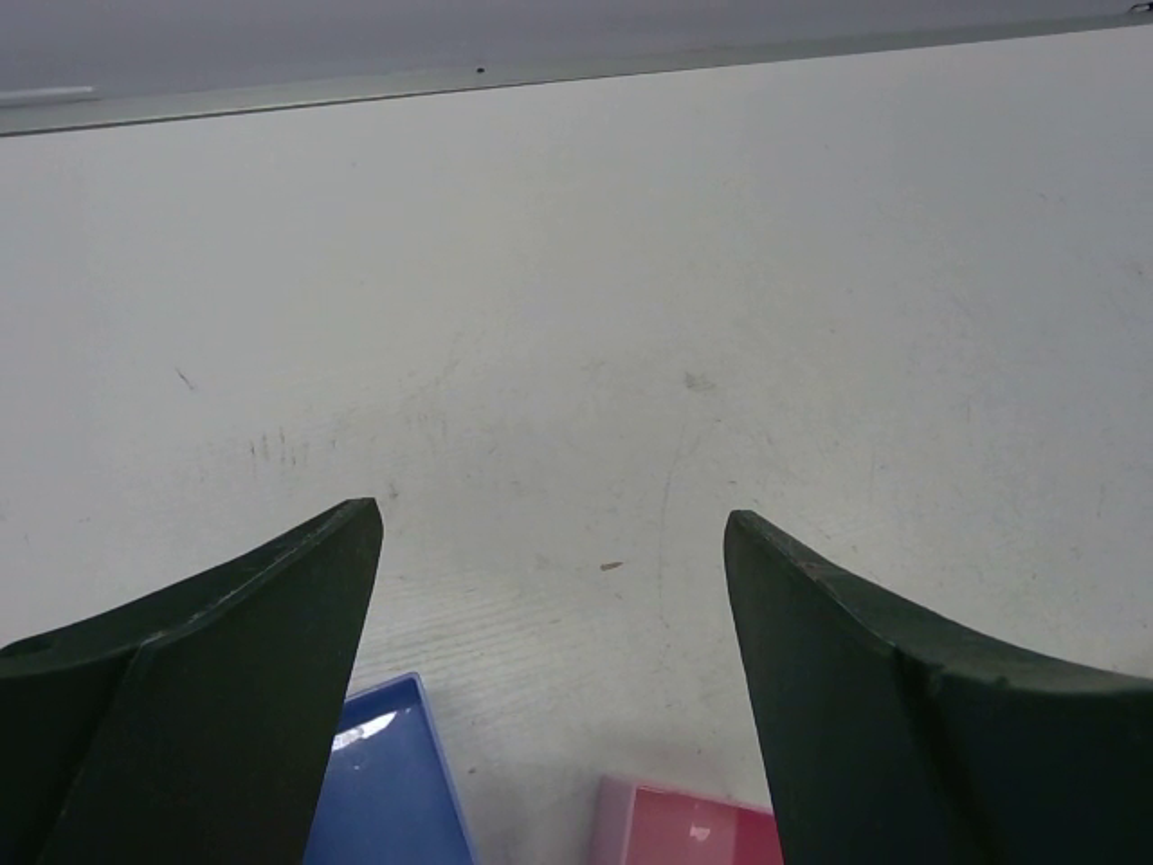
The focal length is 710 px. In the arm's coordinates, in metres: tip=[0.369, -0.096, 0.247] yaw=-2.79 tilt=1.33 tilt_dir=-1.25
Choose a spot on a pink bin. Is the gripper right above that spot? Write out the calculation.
Pink bin: pixel (651, 824)
Going straight down, the gripper lands at: (493, 667)
Offset right in the image ≈ 0.081 m
Offset up in the image ≈ -0.070 m
Image right, in the arm's axes = (cos(yaw), sin(yaw)) = (cos(-2.79), sin(-2.79)) = (-0.939, -0.344)
Image up, in the arm's axes = (-sin(yaw), cos(yaw)) = (0.344, -0.939)
Move = offset right × image right + offset up × image up = 0.081 × (-0.939, -0.344) + (-0.070) × (0.344, -0.939) = (-0.100, 0.038) m
Goal = tip + move = (0.369, -0.096) + (-0.100, 0.038) = (0.269, -0.058) m
Length of the move = √((-0.100)² + 0.038²) = 0.107 m
Lined up (within 0.02 m)? 0.107 ≥ 0.02, so no
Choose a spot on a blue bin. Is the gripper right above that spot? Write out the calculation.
Blue bin: pixel (390, 810)
Going straight down, the gripper lands at: (493, 667)
Offset right in the image ≈ -0.043 m
Offset up in the image ≈ -0.065 m
Image right, in the arm's axes = (cos(yaw), sin(yaw)) = (cos(-2.79), sin(-2.79)) = (-0.939, -0.344)
Image up, in the arm's axes = (-sin(yaw), cos(yaw)) = (0.344, -0.939)
Move = offset right × image right + offset up × image up = -0.043 × (-0.939, -0.344) + (-0.065) × (0.344, -0.939) = (0.018, 0.076) m
Goal = tip + move = (0.369, -0.096) + (0.018, 0.076) = (0.387, -0.020) m
Length of the move = √(0.018² + 0.076²) = 0.078 m
Lined up (within 0.02 m)? 0.078 ≥ 0.02, so no
